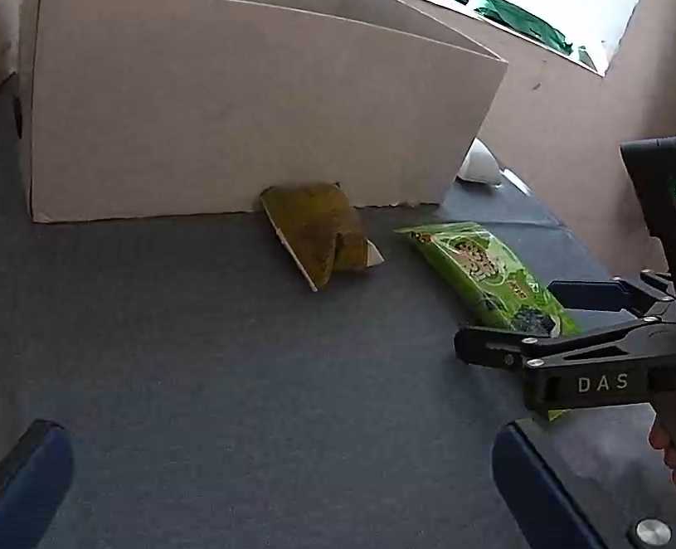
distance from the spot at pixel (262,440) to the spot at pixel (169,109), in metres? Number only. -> 0.151
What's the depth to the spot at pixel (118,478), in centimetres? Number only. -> 14.9
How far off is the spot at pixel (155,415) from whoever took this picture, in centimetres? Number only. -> 17.3
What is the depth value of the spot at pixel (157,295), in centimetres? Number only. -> 21.6
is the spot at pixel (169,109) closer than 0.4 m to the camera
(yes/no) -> Yes
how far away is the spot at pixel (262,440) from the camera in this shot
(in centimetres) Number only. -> 18.1
